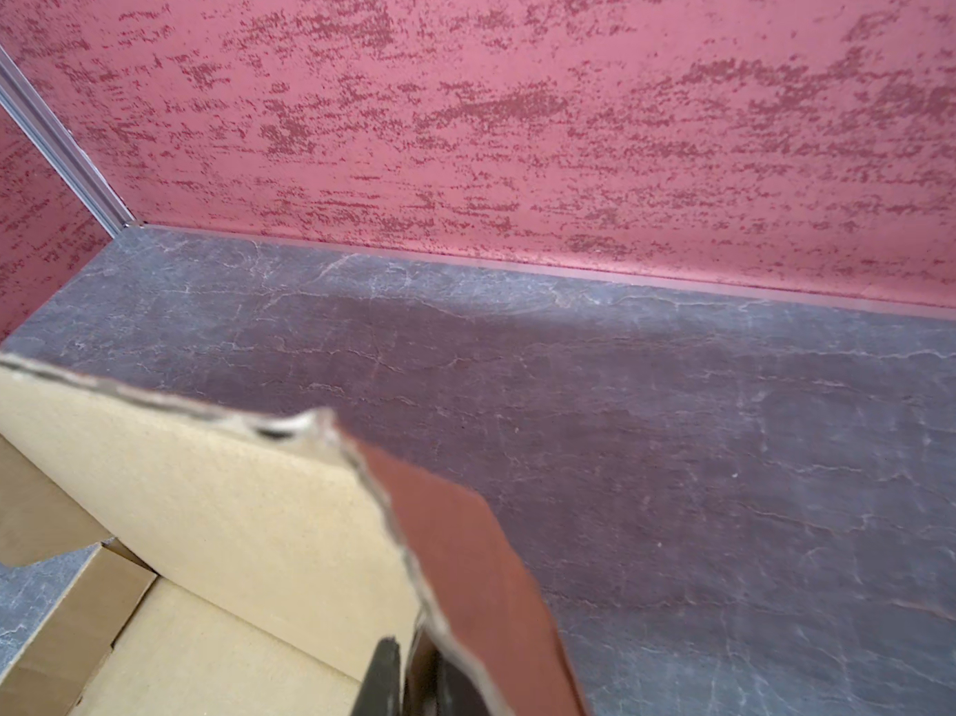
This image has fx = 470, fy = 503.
- How far off are the gripper fingertips from the paper box near (x=192, y=612)? (Unit: centimeters) Roughly is fine.
- Something like 25cm.
